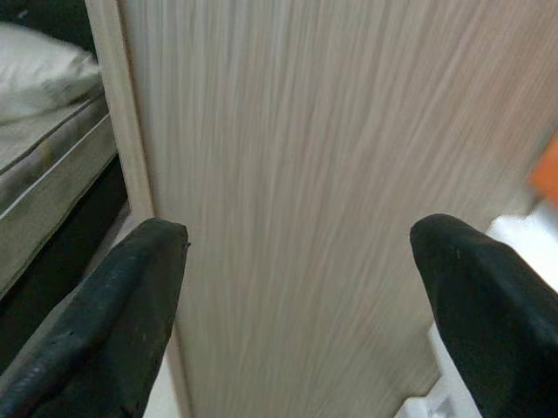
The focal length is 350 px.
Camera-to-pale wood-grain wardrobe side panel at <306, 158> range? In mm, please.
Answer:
The distance between the lens and the pale wood-grain wardrobe side panel at <306, 158> is 206 mm.
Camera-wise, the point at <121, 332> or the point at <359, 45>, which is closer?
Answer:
The point at <121, 332> and the point at <359, 45> differ in depth, and the closer of them is the point at <121, 332>.
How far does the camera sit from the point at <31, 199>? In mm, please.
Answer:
The scene depth at the point at <31, 199> is 753 mm.
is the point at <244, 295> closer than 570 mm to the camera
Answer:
Yep.
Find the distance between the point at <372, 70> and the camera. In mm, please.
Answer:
Seen from the camera, the point at <372, 70> lies at a depth of 173 mm.
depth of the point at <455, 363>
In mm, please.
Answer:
The estimated depth of the point at <455, 363> from the camera is 81 mm.
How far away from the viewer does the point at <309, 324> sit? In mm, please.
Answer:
In this image, the depth of the point at <309, 324> is roughly 315 mm.
